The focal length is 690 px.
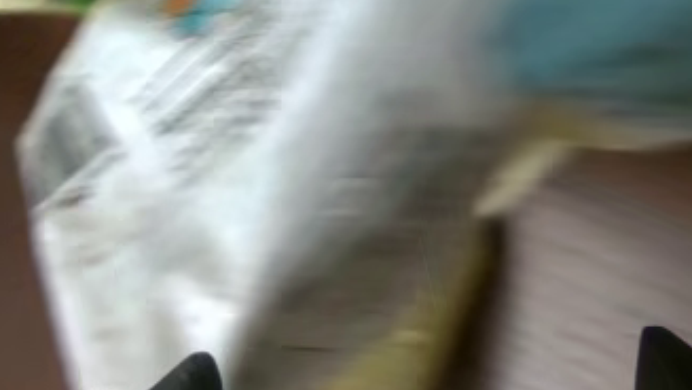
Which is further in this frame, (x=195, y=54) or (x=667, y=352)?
(x=195, y=54)

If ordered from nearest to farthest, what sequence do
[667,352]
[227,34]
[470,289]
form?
1. [667,352]
2. [227,34]
3. [470,289]

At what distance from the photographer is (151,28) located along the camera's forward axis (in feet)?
0.405

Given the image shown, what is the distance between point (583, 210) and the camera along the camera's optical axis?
0.126m

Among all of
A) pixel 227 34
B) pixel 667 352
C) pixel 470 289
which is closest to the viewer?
pixel 667 352

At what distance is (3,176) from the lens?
23.3cm

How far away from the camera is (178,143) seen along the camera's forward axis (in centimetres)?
12.0

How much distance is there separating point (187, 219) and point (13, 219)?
14.2cm

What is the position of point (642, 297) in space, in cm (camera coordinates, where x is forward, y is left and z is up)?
(12.3, -5.5, -1.9)

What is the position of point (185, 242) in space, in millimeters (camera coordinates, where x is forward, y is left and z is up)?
(118, 26, -8)

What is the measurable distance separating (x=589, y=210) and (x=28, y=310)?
0.193 meters

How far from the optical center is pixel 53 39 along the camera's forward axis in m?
0.203

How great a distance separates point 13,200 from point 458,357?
0.159 m

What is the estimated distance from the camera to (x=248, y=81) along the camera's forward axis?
0.365 feet

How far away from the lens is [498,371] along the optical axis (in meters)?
0.144

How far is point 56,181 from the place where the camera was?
0.135 m

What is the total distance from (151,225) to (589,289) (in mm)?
81

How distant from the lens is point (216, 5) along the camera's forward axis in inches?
4.54

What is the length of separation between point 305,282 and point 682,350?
5.3cm

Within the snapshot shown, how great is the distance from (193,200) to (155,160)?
0.011 metres

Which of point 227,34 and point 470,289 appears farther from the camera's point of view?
point 470,289

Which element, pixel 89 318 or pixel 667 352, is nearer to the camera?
pixel 667 352

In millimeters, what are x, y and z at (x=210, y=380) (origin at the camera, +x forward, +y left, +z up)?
(98, 18, -25)
